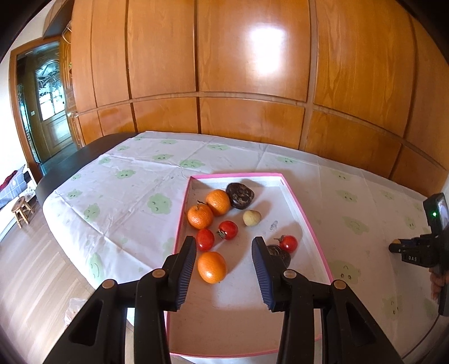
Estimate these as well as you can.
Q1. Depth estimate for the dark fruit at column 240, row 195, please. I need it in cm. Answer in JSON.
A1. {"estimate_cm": 29.1}

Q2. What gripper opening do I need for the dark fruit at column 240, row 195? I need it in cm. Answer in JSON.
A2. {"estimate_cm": 4.8}

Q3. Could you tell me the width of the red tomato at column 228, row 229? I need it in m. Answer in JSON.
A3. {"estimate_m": 0.029}

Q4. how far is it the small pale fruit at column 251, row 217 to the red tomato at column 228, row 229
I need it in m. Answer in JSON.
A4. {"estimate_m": 0.043}

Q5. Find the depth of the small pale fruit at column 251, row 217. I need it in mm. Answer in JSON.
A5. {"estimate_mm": 257}

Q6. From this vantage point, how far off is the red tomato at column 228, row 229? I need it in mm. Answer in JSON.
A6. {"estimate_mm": 239}

